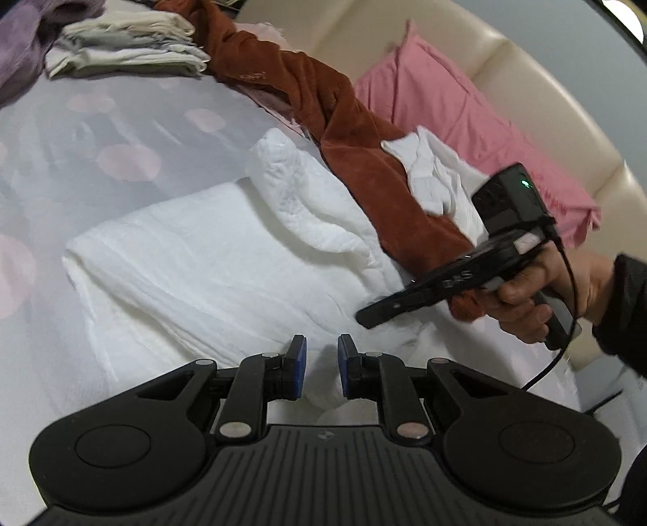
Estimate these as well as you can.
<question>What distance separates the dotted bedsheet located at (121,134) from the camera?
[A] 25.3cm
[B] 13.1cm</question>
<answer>A</answer>
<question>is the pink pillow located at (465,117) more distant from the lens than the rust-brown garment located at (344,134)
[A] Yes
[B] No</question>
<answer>A</answer>
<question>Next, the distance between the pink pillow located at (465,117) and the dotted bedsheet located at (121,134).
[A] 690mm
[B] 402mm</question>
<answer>A</answer>
